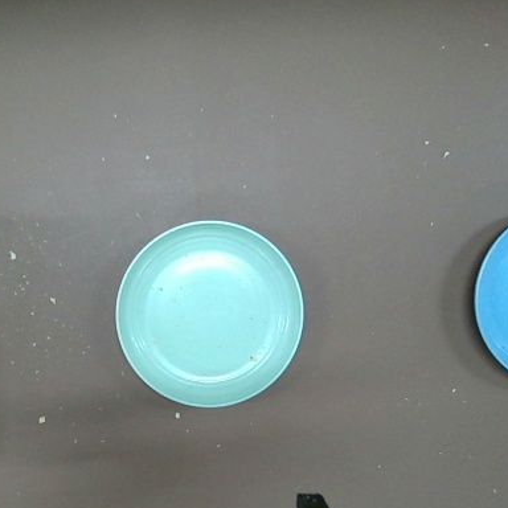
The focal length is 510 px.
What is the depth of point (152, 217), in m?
0.558
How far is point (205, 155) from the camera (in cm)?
55.3
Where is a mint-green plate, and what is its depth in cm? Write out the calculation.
Pixel: (208, 302)
Opposite edges: (117, 314), (302, 314)
Span in pixels = 302 - 117 = 185 px
Actual span ≈ 19.6 cm
Distance from the camera = focal length × actual span / span in pixels = 510 × 19.6 / 185 = 54.0 cm
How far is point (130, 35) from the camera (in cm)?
54.3
